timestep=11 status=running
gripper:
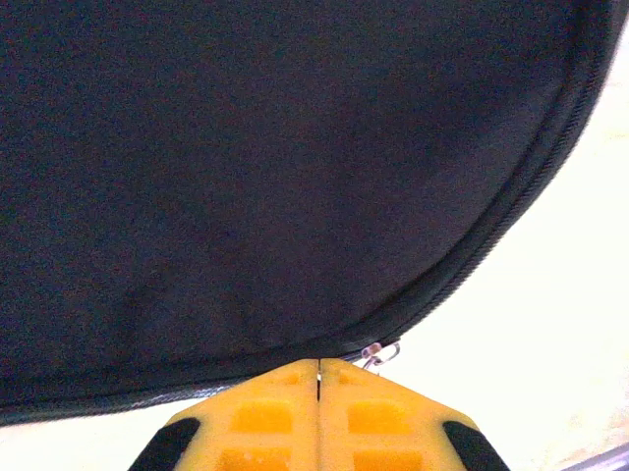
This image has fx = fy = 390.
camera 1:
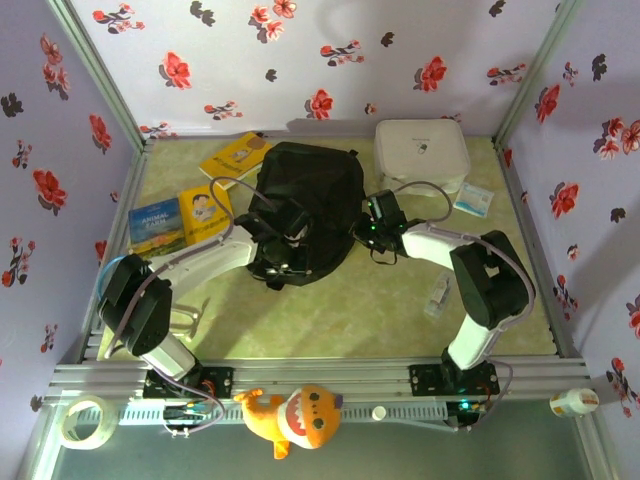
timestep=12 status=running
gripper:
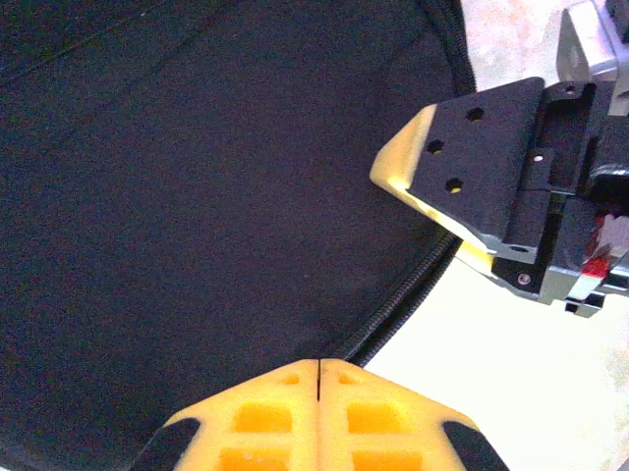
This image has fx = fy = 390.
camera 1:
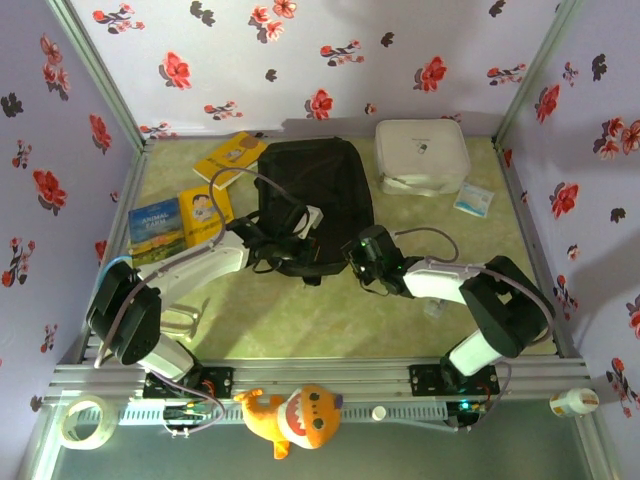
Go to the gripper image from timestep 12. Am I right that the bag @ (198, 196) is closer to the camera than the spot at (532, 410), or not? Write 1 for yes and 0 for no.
1

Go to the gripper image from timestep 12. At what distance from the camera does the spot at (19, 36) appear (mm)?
Its depth is about 156 millimeters.

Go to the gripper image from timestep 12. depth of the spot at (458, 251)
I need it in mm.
It's roughly 176 millimeters from the lens.

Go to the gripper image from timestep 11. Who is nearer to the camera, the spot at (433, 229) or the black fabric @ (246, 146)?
The black fabric @ (246, 146) is closest.

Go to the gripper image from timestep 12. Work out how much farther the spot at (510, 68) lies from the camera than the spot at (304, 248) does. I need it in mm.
Approximately 95 millimeters.

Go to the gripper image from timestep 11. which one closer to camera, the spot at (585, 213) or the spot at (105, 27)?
The spot at (105, 27) is closer.

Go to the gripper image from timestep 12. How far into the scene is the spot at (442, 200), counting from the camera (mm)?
I'd estimate 133 millimeters.

